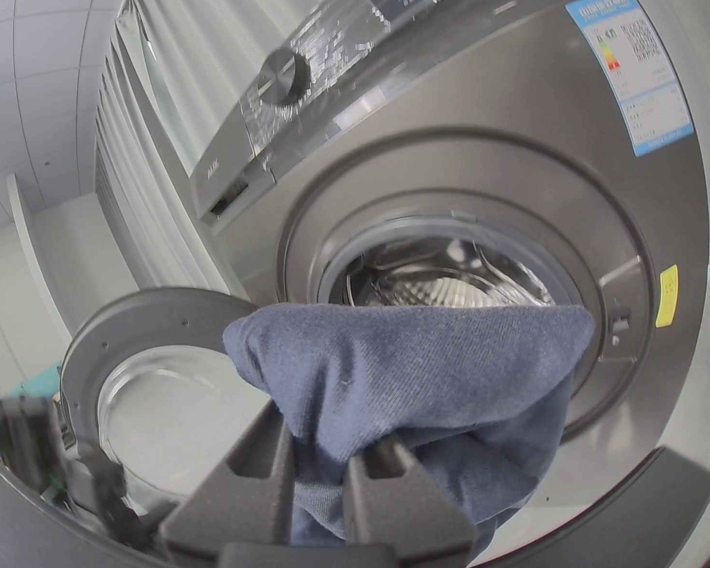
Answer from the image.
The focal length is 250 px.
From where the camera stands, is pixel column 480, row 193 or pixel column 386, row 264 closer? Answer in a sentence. When pixel column 480, row 193 and pixel column 386, row 264 are compared by distance to the camera, the closer is pixel column 480, row 193.
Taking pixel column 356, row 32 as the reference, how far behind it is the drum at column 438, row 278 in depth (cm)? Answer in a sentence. The front-to-back separation from pixel column 356, row 32 back to the drum at column 438, row 278 is 42.9 cm.
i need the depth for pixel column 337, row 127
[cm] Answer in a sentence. The camera is separated from pixel column 337, row 127 by 19.8 cm.
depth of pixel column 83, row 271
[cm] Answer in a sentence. The camera depth at pixel column 83, row 271 is 242.3 cm.
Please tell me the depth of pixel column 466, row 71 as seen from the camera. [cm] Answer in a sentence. From the lens, pixel column 466, row 71 is about 13.4 cm away.
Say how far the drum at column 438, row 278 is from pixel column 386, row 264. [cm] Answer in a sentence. The drum at column 438, row 278 and pixel column 386, row 264 sit about 13.1 cm from each other.
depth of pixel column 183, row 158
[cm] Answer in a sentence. The camera sees pixel column 183, row 158 at a depth of 105.5 cm.
